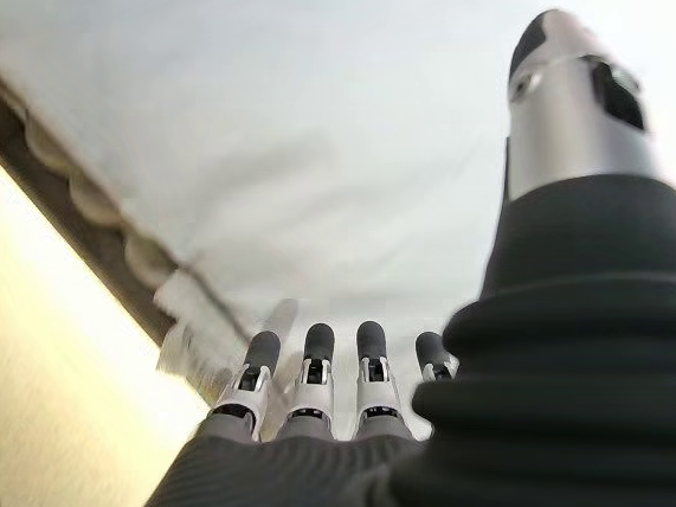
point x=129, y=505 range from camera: 38.0 centimeters
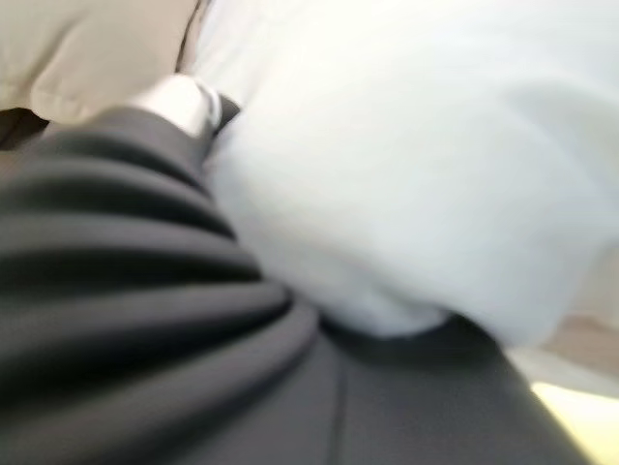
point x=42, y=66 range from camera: 33.9 centimeters
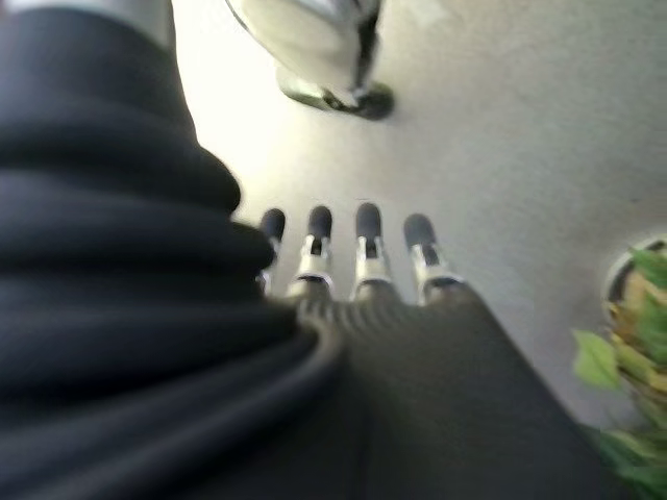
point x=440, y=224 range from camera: 55.2 centimeters
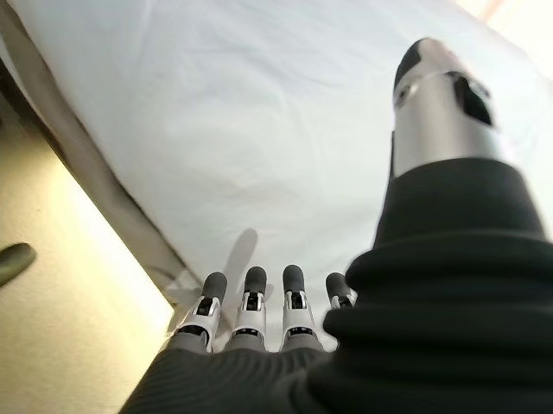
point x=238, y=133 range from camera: 27.5 centimeters
